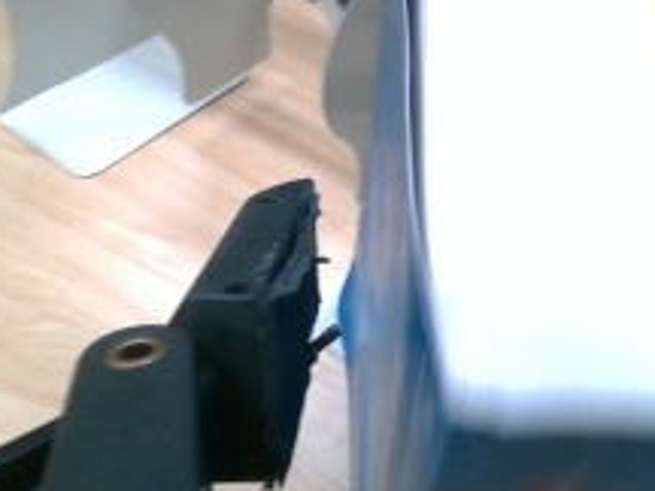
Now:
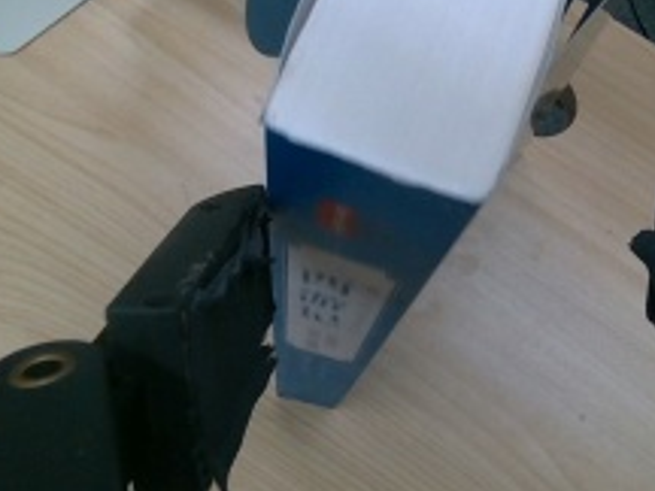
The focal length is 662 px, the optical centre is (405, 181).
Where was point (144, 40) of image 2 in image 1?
[209, 164]
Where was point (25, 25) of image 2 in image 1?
[105, 154]
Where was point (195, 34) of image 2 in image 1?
[256, 159]
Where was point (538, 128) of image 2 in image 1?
hidden
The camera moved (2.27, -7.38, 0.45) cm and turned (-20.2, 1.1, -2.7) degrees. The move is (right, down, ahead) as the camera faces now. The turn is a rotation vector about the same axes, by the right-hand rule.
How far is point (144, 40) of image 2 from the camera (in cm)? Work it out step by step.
Match in image 1: (209, 164)
Lens distortion: small
Corrected for the turn = (209, 164) rotated by (20.2, -1.1, 2.7) degrees = (186, -94)
Parallax in y = -94 - 40 = -134 px
Pixels from centre = -94 - 181 = -275 px
Depth = (focal length * move down - pixels from centre * move ahead) / parallax = (662 * (-7.38) - (-275) * 0.45) / (-134) = (-4885.56 - (-123.75)) / (-134) = -4761.81 / (-134) = 35.5 cm
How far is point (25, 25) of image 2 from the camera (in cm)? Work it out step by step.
Match in image 1: (105, 154)
Lens distortion: small
Corrected for the turn = (105, 154) rotated by (20.2, -1.1, 2.7) degrees = (70, -112)
Parallax in y = -112 - 25 = -137 px
Pixels from centre = -112 - 181 = -293 px
Depth = (focal length * move down - pixels from centre * move ahead) / parallax = (662 * (-7.38) - (-293) * 0.45) / (-137) = (-4885.56 - (-131.85)) / (-137) = -4753.71 / (-137) = 34.7 cm
